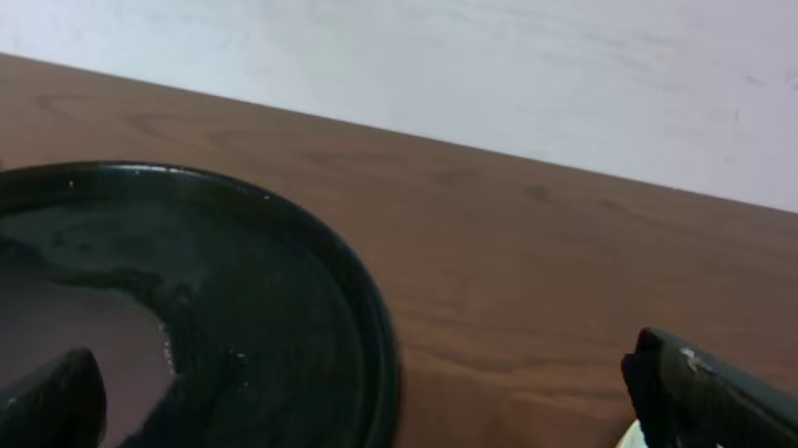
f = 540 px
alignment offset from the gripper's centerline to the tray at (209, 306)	9 cm to the left; 14 cm down
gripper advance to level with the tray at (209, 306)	20 cm
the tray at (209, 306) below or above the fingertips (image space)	above
